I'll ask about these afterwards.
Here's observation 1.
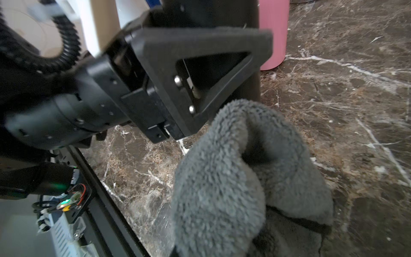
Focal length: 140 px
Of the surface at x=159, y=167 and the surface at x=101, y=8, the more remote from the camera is the surface at x=159, y=167.
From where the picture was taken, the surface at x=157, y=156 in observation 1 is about 29.1 centimetres away.
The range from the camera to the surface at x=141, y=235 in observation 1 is 23.5 centimetres.
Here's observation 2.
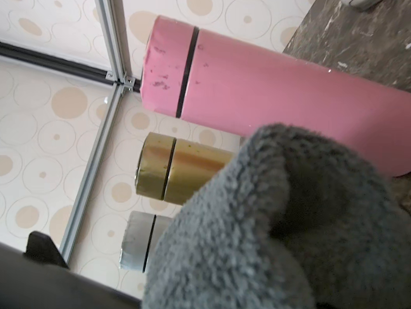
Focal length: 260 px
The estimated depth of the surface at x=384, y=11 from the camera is 29.1 centimetres.
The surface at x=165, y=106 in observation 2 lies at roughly 18.7 centimetres from the camera.
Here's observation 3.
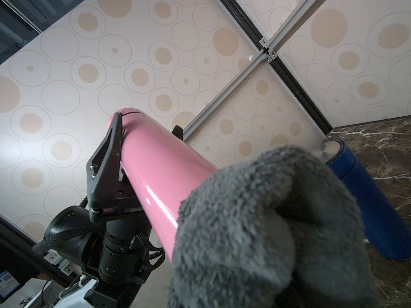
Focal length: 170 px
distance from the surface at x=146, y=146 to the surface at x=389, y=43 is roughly 62.6 centimetres
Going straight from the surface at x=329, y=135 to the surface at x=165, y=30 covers 73.7 centimetres.
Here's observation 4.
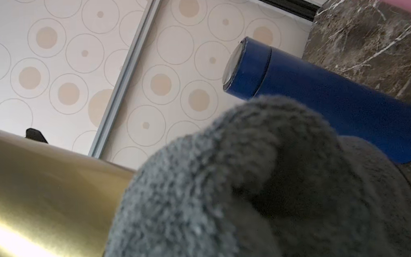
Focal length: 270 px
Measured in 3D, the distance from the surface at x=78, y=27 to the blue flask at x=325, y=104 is 65.3 centimetres.
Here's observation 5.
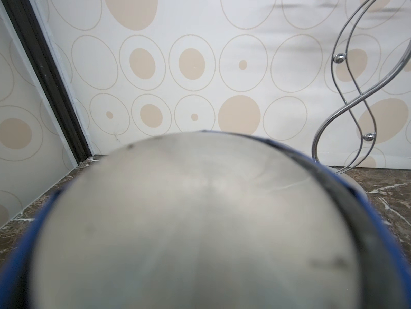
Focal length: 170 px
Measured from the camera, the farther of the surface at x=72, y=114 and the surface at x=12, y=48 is the surface at x=72, y=114.
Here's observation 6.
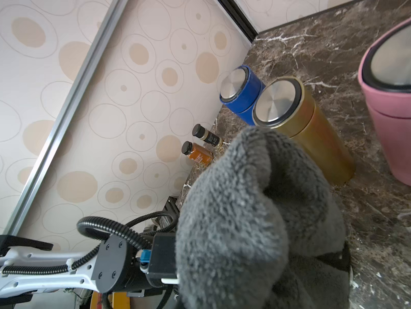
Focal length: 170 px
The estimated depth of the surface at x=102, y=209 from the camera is 64.9 centimetres.
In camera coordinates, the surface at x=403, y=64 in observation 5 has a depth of 21.2 centimetres.
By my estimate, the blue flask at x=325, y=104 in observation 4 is 31.5 centimetres from the camera.
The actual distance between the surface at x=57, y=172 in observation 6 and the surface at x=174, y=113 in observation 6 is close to 40.3 centimetres.
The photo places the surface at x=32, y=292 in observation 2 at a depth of 12.9 centimetres.
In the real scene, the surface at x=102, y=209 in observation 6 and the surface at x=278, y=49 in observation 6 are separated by 79.4 centimetres, point to point.
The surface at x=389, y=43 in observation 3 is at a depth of 39.6 centimetres.
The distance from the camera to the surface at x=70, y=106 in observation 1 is 10.1 centimetres.
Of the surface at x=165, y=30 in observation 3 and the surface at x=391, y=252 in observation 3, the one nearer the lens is the surface at x=391, y=252 in observation 3.
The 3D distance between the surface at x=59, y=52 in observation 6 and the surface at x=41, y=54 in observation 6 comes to 3.8 centimetres.
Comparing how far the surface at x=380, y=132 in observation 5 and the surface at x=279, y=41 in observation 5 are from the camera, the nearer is the surface at x=279, y=41 in observation 5.
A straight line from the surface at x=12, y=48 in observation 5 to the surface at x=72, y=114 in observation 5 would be 14.4 centimetres long.
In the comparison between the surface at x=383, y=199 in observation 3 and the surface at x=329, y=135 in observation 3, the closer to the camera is the surface at x=383, y=199 in observation 3.
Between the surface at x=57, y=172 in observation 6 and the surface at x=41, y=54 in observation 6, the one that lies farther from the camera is the surface at x=57, y=172 in observation 6.
